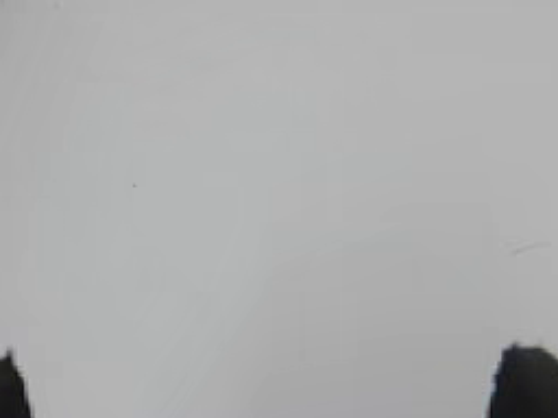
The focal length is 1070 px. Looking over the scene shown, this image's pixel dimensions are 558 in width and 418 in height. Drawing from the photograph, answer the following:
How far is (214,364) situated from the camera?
1.159ft

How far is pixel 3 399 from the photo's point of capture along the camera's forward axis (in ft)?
0.34

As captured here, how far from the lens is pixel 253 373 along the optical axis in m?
0.35

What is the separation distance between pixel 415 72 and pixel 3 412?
35.0 centimetres

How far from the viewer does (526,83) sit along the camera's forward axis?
43.5 centimetres

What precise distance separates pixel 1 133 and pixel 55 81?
0.03m

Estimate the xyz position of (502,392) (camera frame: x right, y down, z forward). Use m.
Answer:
(0.024, 0.020, 0.114)

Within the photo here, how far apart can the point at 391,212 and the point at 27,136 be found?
140 millimetres

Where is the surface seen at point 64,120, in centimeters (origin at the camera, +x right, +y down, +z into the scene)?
(-8.2, -3.4, 40.9)

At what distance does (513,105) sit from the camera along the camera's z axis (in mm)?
429

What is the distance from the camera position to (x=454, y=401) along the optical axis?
13.82 inches

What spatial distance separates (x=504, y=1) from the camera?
46.3cm

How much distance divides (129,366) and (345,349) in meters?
0.07

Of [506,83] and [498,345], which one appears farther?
[506,83]

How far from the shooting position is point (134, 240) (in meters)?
0.38

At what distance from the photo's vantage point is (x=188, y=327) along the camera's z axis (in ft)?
1.18

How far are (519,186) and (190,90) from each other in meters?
0.13

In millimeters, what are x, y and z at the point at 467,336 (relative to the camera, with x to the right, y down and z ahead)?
(64, 44, 366)

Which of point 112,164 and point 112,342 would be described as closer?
point 112,342

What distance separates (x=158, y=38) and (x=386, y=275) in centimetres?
14.1
